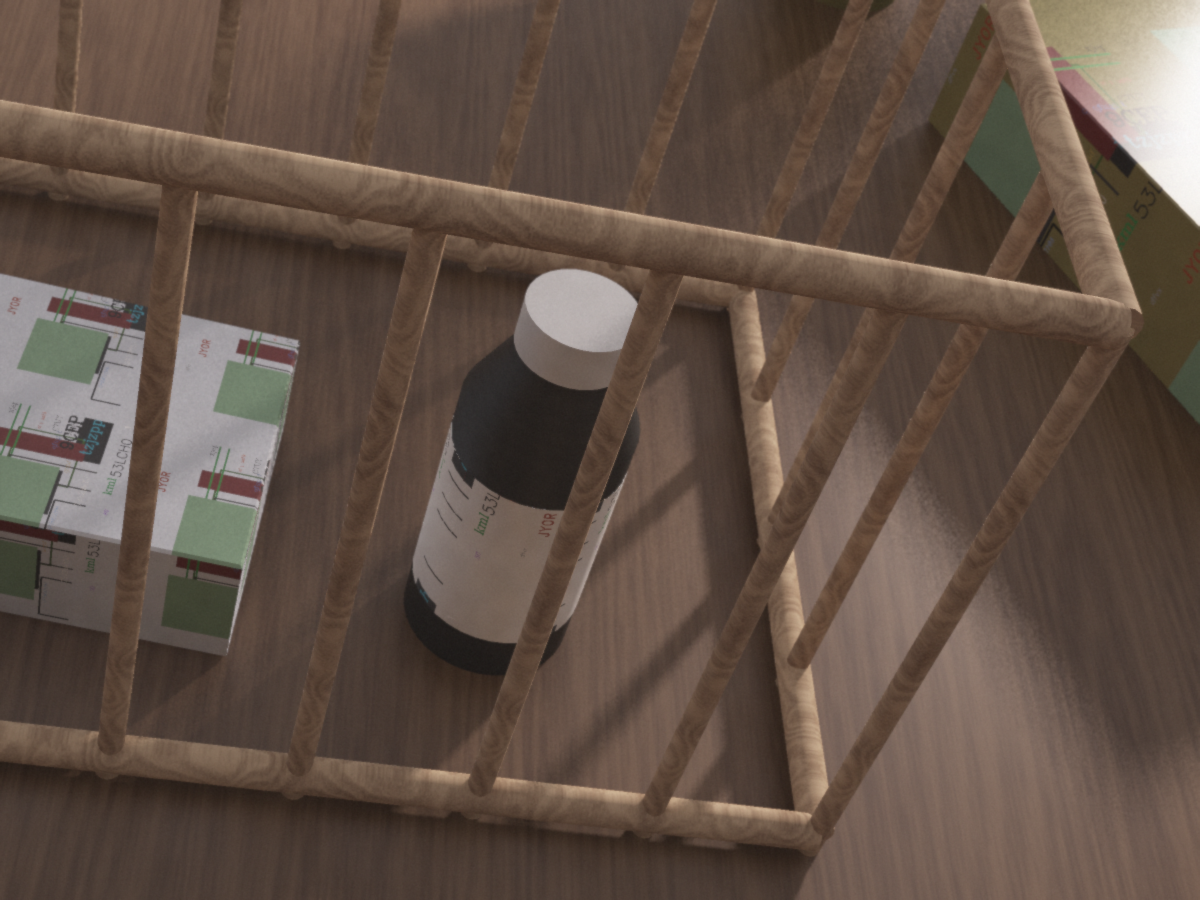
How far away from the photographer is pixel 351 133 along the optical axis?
2.256 feet

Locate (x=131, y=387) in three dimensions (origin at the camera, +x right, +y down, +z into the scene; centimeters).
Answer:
(-12.9, -1.7, 52.0)

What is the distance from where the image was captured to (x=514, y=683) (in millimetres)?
456

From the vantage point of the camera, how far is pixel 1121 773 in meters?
0.565

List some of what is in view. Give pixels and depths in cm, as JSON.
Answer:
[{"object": "bottle", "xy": [518, 473], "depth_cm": 47.5}]

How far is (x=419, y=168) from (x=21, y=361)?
0.206 m

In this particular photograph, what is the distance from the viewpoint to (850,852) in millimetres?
520

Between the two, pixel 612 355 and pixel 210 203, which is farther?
pixel 210 203

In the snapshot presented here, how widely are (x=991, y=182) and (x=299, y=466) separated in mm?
337

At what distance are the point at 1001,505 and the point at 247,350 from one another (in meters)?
0.229

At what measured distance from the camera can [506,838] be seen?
49.5cm

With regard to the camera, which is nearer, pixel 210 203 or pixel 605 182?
pixel 210 203

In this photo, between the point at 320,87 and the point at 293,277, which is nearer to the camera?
the point at 293,277

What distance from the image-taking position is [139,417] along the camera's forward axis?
389 mm

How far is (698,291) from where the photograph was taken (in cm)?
66.0

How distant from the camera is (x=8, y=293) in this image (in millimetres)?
533

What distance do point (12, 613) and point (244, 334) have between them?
0.337 feet

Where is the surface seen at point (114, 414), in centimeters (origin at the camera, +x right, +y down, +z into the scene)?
(-13.1, -1.0, 51.2)
